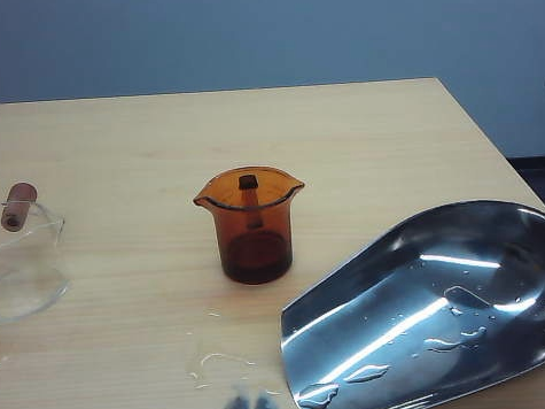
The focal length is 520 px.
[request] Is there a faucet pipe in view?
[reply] Nope.
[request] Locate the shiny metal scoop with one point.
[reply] (444, 315)
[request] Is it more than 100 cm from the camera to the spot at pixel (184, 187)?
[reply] Nope.
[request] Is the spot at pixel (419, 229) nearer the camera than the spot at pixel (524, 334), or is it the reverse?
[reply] spot at pixel (524, 334)
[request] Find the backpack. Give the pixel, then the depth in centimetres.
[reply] Backpack not visible.
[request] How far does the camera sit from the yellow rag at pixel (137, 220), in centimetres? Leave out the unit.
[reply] Not in frame.
